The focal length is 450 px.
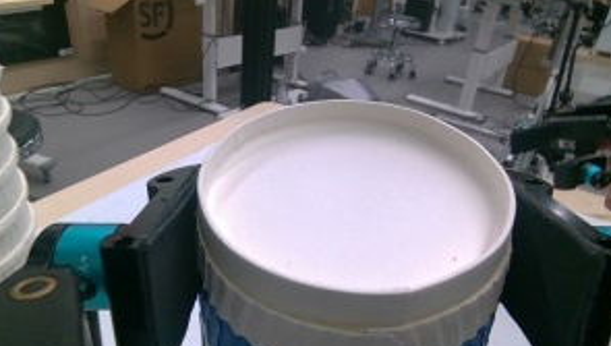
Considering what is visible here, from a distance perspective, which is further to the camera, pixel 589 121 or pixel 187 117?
pixel 187 117

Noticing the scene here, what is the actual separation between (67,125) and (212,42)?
0.779m

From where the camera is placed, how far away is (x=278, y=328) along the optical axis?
72mm

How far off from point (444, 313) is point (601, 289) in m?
0.026

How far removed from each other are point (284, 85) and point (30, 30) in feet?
4.498

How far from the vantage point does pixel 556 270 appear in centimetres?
8.0

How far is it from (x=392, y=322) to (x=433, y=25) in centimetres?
517.5

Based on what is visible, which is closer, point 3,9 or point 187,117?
point 3,9

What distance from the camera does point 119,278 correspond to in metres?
0.073

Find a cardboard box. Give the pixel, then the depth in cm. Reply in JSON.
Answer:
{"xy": [156, 27], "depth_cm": 240.5}

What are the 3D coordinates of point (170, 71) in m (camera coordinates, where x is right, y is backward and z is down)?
(-0.768, -2.572, -0.577)

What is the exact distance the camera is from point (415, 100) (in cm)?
281.1

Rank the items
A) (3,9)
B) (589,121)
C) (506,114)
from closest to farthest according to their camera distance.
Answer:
(589,121) → (3,9) → (506,114)

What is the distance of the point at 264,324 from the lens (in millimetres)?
73

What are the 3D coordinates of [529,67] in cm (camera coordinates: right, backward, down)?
(154.1, -312.2, -72.6)

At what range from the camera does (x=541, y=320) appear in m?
0.084

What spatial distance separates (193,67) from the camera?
2.690 m

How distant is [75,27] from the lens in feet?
8.234
